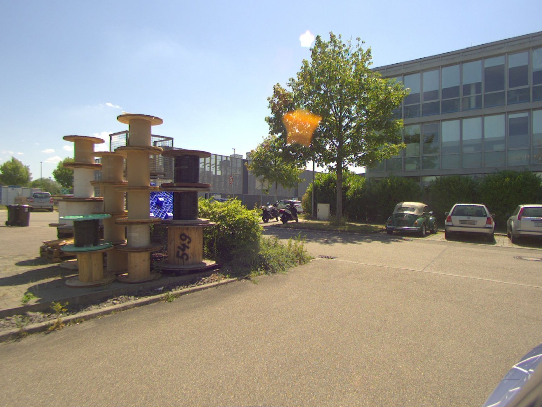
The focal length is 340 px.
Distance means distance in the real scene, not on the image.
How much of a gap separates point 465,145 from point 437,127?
273 cm

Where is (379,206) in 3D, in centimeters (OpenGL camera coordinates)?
(689, -19, -2185)

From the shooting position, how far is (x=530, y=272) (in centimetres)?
784

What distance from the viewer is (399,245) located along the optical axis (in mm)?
11557

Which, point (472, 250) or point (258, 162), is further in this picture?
point (258, 162)

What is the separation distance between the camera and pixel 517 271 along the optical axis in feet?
26.1

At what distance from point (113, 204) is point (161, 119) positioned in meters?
1.83

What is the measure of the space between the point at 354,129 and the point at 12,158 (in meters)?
79.7

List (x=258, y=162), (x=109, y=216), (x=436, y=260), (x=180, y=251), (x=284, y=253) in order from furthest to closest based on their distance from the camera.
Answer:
(x=258, y=162) → (x=436, y=260) → (x=284, y=253) → (x=180, y=251) → (x=109, y=216)

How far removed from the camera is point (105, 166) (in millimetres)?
6243

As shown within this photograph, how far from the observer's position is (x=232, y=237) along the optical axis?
7.43 meters

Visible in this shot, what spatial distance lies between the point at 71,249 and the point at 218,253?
121 inches

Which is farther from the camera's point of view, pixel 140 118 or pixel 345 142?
pixel 345 142

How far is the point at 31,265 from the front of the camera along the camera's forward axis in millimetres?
6697

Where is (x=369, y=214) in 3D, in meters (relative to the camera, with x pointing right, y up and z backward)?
(6.68, -0.72, -23.27)

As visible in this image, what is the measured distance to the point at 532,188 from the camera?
17.5 m

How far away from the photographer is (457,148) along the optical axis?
23010mm

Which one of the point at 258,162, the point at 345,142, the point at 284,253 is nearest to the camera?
the point at 284,253

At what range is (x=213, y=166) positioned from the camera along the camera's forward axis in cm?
5618

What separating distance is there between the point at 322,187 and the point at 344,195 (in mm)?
1542

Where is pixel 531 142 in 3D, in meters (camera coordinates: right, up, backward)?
(15.57, 3.53, -20.97)

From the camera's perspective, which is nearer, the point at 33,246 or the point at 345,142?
the point at 33,246

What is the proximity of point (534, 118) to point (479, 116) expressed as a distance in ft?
9.05
